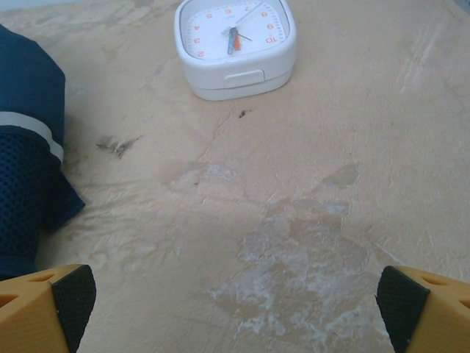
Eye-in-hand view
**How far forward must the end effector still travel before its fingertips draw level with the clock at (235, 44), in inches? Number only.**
6.8

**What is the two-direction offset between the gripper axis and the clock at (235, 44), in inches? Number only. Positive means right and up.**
(-0.1, 2.4)

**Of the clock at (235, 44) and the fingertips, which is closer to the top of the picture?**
the clock at (235, 44)

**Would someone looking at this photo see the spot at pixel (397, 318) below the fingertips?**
yes

